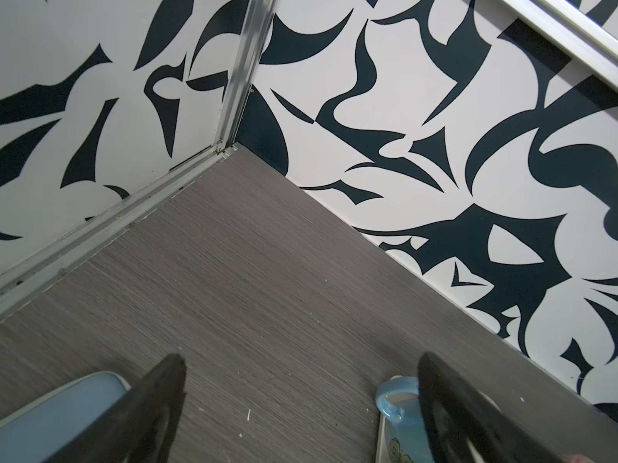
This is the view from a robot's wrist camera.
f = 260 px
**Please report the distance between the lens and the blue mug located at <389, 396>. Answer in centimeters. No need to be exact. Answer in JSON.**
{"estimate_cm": 34}

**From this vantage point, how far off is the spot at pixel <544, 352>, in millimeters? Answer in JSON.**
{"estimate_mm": 627}

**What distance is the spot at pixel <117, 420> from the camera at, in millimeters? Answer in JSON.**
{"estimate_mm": 63}

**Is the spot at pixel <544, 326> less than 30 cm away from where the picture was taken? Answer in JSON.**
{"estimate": false}

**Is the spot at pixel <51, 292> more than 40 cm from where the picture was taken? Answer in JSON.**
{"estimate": false}

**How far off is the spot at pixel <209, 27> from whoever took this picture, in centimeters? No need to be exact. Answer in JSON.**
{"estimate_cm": 35}

